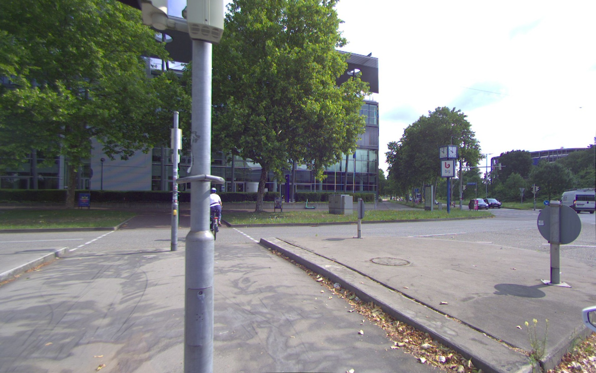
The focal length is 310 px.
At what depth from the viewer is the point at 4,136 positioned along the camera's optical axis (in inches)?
660

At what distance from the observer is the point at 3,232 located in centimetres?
1226

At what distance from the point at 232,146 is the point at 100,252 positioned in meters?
11.7

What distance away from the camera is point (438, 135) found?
4949cm

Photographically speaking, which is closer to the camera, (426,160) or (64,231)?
(64,231)

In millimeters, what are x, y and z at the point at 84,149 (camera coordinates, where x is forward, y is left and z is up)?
(16247, 11449, 1982)

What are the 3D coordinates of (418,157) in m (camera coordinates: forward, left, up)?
(49.21, -19.00, 4.84)

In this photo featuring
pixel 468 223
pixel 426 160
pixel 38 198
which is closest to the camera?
pixel 468 223

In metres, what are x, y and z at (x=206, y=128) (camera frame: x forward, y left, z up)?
(18.64, 5.70, 3.55)

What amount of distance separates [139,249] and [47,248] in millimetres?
2762

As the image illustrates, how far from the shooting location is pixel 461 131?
45862mm

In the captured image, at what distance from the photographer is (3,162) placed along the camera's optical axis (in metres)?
14.9

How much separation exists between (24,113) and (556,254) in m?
20.7

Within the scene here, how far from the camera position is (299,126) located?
793 inches

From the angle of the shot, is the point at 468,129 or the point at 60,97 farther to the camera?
the point at 468,129

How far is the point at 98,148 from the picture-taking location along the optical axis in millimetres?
16869

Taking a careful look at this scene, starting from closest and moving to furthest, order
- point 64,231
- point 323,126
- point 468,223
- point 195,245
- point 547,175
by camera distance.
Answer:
1. point 195,245
2. point 64,231
3. point 468,223
4. point 323,126
5. point 547,175

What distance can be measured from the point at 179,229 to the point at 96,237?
11.1 feet

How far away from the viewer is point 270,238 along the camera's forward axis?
11.2m

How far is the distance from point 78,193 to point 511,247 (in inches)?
1178

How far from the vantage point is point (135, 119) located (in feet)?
57.9

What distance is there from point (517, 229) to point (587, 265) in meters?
8.23

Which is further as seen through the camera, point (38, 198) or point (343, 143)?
point (38, 198)
